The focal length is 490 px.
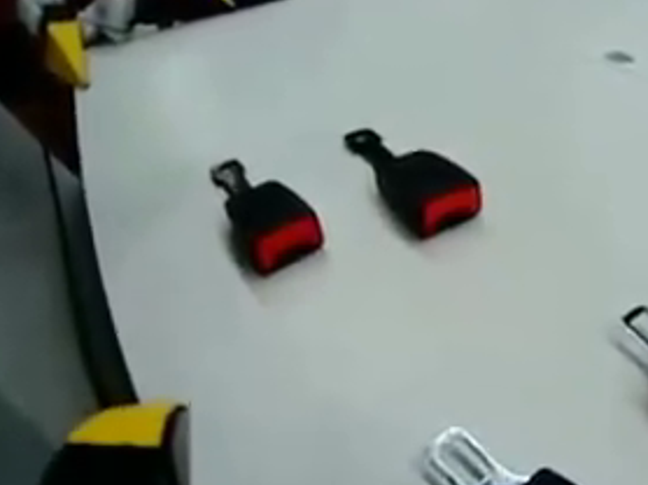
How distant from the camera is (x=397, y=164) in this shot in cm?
34.9

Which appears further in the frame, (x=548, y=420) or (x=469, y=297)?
(x=469, y=297)

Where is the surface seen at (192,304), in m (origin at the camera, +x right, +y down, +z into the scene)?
(-0.087, 0.041, 0.312)

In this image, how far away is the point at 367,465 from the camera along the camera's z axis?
0.700 ft

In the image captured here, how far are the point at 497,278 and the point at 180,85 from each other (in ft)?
1.684

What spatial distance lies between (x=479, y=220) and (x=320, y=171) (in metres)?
0.141

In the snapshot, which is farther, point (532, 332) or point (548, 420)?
point (532, 332)

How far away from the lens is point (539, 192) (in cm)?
33.8

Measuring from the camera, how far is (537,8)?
70.6 cm

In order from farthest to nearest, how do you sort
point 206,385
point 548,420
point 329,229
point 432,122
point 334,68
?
point 334,68, point 432,122, point 329,229, point 206,385, point 548,420

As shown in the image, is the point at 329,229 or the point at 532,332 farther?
the point at 329,229

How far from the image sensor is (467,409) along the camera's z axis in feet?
0.736

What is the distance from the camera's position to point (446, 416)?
22.4 cm

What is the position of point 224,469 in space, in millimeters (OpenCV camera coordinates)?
(-53, 112, 222)

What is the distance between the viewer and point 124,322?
308mm

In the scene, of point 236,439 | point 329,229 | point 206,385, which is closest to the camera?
point 236,439

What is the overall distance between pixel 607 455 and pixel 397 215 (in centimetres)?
21.4

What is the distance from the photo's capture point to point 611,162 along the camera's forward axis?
13.86 inches

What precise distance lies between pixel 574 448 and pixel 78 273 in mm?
368

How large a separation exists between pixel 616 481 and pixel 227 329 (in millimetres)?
227

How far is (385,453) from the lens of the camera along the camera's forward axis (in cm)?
21.6

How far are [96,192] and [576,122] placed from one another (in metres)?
0.467

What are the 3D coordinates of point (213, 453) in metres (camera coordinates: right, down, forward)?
(-0.060, 0.107, 0.230)
